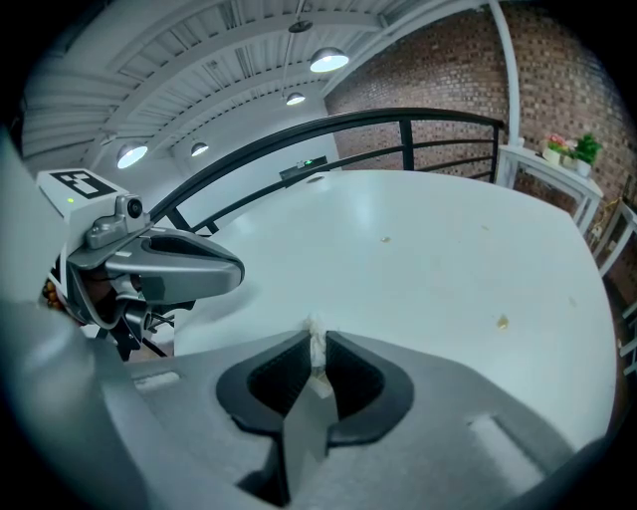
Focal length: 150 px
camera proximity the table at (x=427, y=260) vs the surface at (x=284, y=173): The table at (x=427, y=260)
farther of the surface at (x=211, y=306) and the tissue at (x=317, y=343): The surface at (x=211, y=306)
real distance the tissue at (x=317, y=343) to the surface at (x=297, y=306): 5.1 cm
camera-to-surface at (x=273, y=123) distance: 387.3 cm
